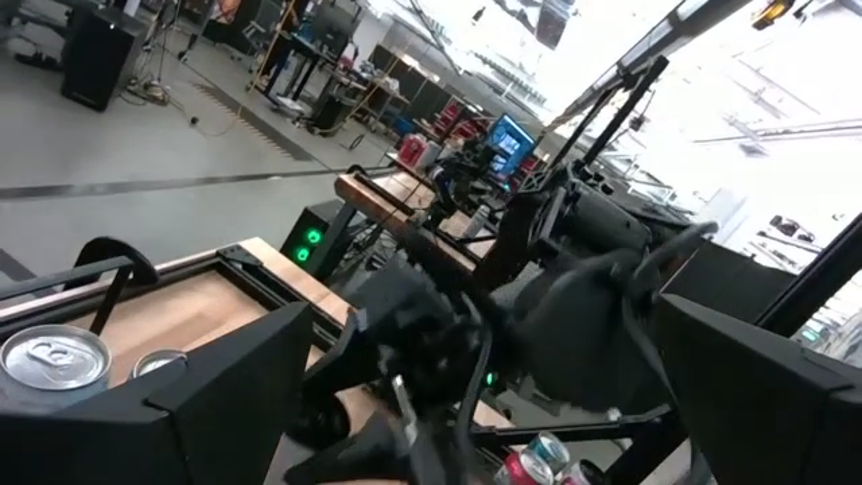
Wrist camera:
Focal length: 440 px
Report the distance the can at (55,356) lies ahead of the fingertips along the gripper's heading.

roughly 13.2 centimetres

As viewed from the wrist camera, by how much is the can at (55,356) above or below the gripper's line?

down 10.1 centimetres

Quick one: is the can at (55,356) leftward of the tool tip? Yes or no?

yes

